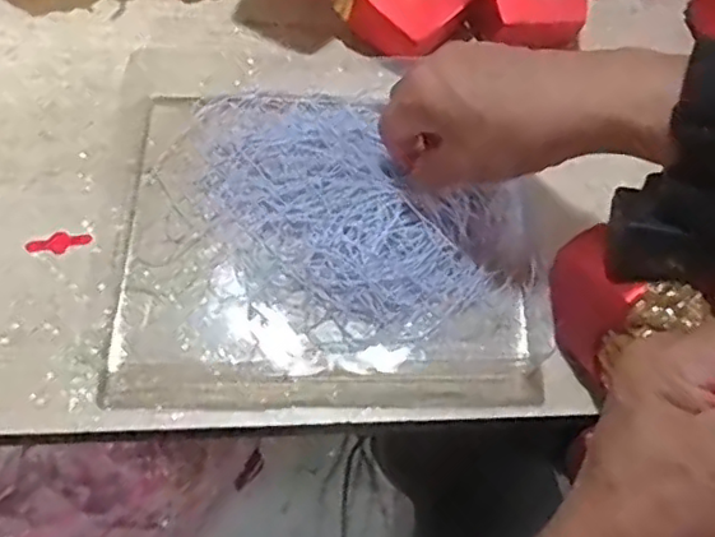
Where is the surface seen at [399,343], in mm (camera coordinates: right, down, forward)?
(21, 37, 372)

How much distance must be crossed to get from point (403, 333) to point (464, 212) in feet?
0.234

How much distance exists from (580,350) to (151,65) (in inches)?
11.39

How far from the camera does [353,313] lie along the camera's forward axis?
37.0 cm

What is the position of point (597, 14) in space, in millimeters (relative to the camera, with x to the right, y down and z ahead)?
(158, -167, 465)

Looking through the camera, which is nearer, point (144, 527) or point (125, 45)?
point (125, 45)

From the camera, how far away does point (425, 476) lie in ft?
1.892

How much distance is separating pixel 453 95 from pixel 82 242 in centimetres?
20.7

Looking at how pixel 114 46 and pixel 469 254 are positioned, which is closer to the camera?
pixel 469 254

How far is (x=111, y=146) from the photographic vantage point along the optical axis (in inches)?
16.16

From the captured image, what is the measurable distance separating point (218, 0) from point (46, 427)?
0.864ft

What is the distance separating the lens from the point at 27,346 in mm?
368

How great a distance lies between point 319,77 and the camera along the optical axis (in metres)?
0.426

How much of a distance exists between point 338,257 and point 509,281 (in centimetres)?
8.9

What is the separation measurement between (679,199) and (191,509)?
0.682 metres

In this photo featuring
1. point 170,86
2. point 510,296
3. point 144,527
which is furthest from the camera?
point 144,527

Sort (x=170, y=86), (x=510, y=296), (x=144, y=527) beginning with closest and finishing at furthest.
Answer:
(x=510, y=296) < (x=170, y=86) < (x=144, y=527)

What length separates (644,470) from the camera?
0.250 metres

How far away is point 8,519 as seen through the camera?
0.703m

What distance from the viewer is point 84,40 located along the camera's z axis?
44.0cm

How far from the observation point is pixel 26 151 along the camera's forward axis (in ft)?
1.344

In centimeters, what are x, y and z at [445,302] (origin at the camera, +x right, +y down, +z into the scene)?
(4.5, 1.7, 37.5)
